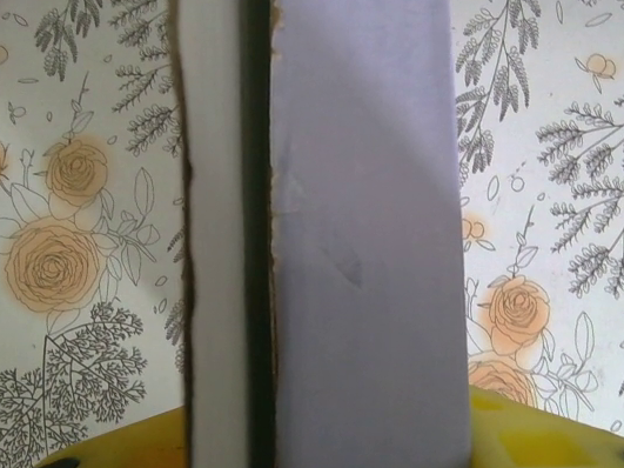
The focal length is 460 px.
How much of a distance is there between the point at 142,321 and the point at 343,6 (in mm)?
166

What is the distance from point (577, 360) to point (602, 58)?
0.138 metres

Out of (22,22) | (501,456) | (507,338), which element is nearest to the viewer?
(501,456)

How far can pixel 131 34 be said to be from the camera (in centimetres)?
21.1

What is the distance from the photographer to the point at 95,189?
0.668 ft

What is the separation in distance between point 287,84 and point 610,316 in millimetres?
191

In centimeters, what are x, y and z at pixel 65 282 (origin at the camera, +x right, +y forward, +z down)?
(-10.4, 19.9, 2.1)

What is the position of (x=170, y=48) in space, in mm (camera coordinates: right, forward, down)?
(-63, 210, -83)

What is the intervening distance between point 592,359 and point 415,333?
169mm

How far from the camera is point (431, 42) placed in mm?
67

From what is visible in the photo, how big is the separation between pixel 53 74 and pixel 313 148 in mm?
196

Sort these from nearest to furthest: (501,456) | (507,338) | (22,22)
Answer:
(501,456)
(507,338)
(22,22)

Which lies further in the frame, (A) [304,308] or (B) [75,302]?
(B) [75,302]

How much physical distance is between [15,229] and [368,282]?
0.637 feet

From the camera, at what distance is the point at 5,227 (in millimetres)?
203

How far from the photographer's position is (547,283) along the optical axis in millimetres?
192

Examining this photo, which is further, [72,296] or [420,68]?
[72,296]

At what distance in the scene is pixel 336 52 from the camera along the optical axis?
6.5 cm

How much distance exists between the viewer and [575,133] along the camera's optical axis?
19.9 centimetres

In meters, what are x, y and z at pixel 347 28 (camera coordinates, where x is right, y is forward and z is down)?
(0.005, 0.066, -0.029)

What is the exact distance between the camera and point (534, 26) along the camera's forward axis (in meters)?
0.205

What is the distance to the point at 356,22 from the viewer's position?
6.6 cm

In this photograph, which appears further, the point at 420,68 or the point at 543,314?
the point at 543,314
